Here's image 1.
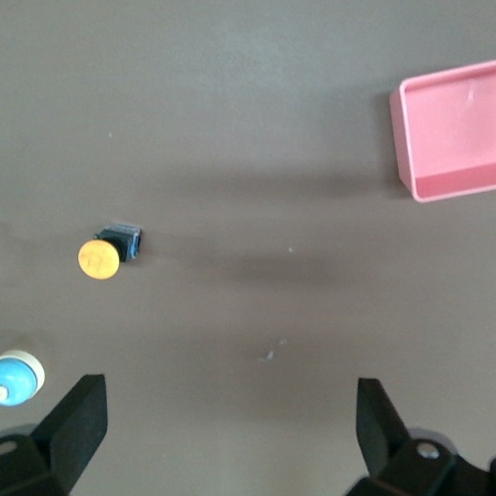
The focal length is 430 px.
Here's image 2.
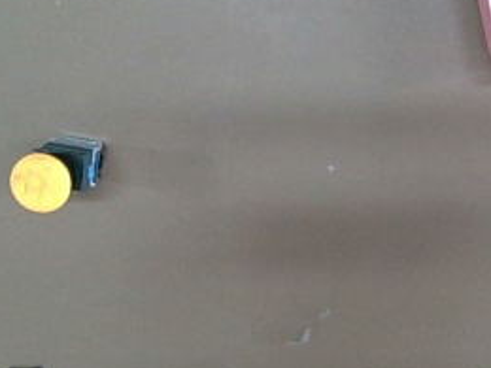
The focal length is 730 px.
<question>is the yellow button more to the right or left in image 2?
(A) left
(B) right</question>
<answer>(A)</answer>
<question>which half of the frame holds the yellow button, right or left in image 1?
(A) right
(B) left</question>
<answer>(B)</answer>
